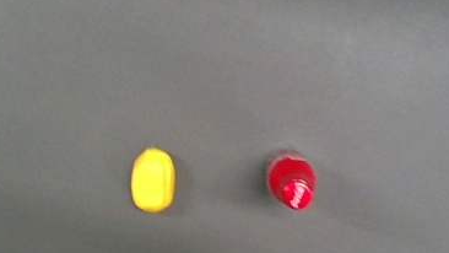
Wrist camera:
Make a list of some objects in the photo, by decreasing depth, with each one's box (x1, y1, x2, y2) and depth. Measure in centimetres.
1. yellow plastic object: [131, 147, 175, 212]; 57.1 cm
2. red bottle: [266, 150, 317, 210]; 44.1 cm

